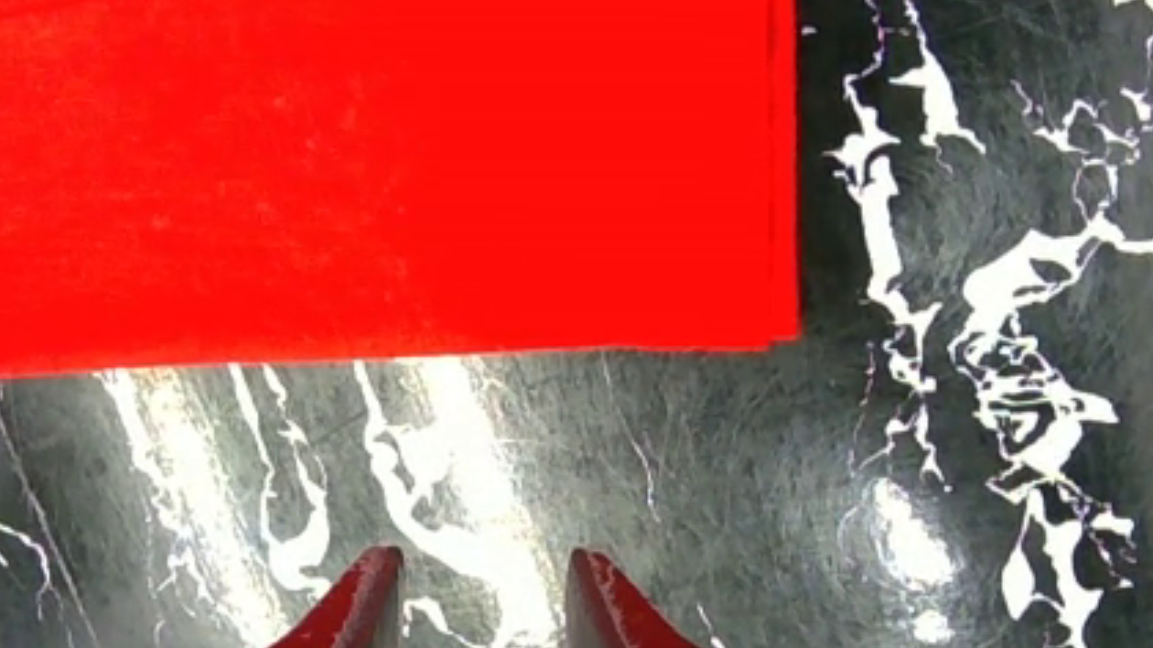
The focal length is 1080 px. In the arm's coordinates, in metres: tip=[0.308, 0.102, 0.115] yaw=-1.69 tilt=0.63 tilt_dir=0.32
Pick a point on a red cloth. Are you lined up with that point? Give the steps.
Red cloth: pixel (17, 67)
Going straight down, the gripper lands at: (621, 384)
Gap right in the image ~ -0.147 m
Gap up in the image ~ 0.071 m
Image right, in the arm's axes = (cos(yaw), sin(yaw)) = (cos(-1.69), sin(-1.69)) = (-0.119, -0.993)
Image up, in the arm's axes = (-sin(yaw), cos(yaw)) = (0.993, -0.119)
Move = gap right * image right + gap up * image up = -0.147 * (-0.119, -0.993) + 0.071 * (0.993, -0.119) = (0.088, 0.138) m
Target = tip + move = (0.308, 0.102) + (0.088, 0.138) = (0.396, 0.240) m
Distance to move = sqrt(0.088**2 + 0.138**2) = 0.164 m
Lined up (within 0.02 m)? 0.164 >= 0.02, so no
